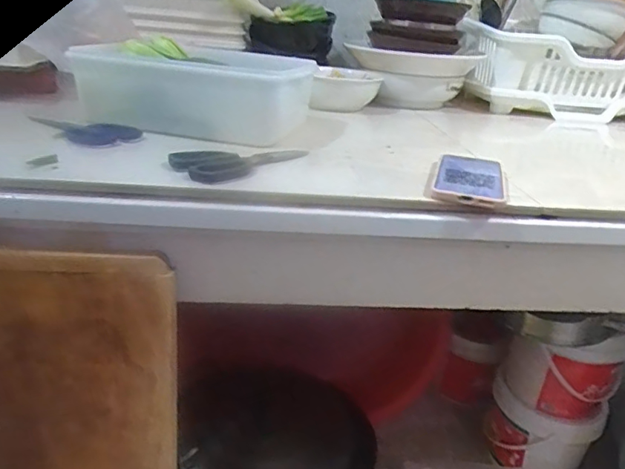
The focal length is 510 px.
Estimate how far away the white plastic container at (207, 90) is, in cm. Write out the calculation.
Endpoints: (70, 65), (311, 95)
True size ≈ 35.5 cm
Size in the image = √((311 - 70)² + (95 - 65)²) = 243 px
Distance from the camera = focal length × true size / size in the image = 510 × 35.5 / 243 = 74.5 cm
